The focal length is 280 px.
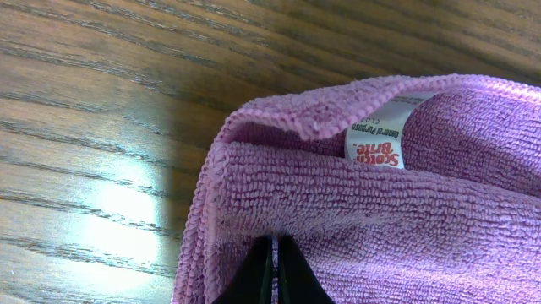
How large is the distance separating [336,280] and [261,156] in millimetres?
55

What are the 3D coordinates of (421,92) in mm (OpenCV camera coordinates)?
(47, -19, 87)

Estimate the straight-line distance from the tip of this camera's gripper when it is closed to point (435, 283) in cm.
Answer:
6.3

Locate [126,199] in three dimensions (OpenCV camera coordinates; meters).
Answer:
(-0.046, 0.015, 0.085)

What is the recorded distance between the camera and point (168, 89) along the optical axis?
0.079 metres

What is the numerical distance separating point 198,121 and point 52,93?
40 millimetres

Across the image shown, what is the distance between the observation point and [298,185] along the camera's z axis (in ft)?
0.241

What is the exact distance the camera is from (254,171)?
0.072 m

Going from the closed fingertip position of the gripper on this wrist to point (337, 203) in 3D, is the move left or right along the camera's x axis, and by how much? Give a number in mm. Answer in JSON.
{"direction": "right", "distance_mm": 19}

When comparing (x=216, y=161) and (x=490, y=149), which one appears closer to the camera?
(x=216, y=161)

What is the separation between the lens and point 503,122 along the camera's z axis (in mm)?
94

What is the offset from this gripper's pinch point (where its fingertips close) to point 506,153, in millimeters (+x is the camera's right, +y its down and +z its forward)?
(85, -33, 2)

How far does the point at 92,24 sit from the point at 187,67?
26mm

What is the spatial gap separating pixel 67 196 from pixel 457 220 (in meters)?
0.120

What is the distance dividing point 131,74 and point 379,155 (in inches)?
3.07

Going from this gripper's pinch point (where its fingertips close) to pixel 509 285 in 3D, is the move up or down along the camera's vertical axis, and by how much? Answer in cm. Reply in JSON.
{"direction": "down", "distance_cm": 1.8}

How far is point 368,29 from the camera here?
8.4cm

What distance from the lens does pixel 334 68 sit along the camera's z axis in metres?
0.085

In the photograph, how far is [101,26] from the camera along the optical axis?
7.3 cm

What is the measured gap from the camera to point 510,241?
0.089m

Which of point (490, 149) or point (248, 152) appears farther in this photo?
point (490, 149)

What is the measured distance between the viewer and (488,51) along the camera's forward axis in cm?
9.2

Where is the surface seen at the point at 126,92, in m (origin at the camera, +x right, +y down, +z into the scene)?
(-0.042, -0.017, 0.078)

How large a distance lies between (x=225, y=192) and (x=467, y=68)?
90 millimetres
